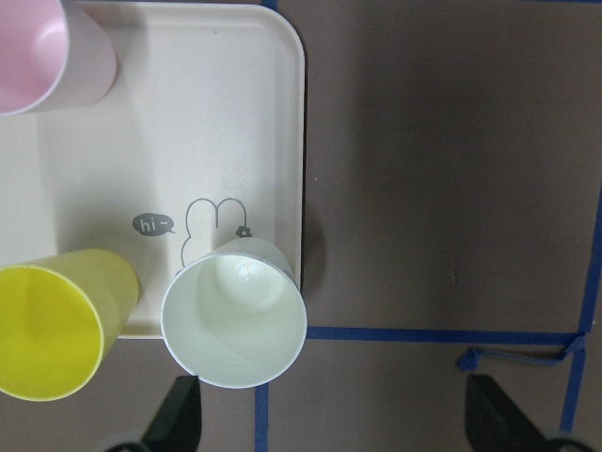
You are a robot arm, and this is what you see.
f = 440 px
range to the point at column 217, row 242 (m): 0.306
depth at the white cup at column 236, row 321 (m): 0.298
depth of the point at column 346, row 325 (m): 0.321
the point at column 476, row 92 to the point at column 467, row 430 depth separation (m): 0.145
